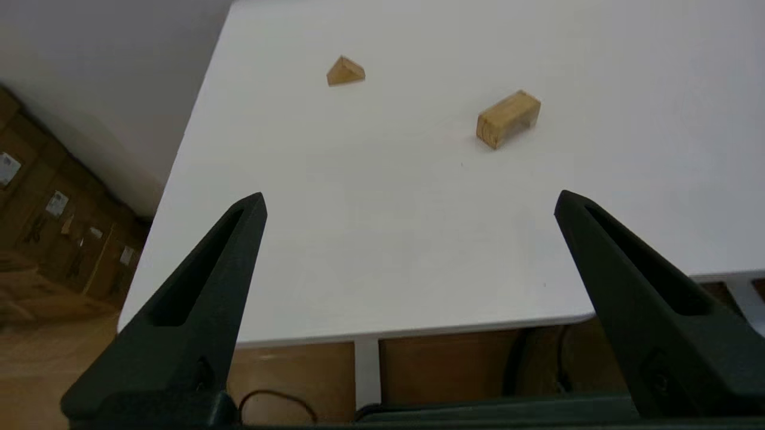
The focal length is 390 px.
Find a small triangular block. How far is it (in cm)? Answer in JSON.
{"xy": [346, 72], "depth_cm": 48.1}
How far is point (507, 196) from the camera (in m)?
0.369
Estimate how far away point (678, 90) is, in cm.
42.7
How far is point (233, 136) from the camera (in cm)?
45.4
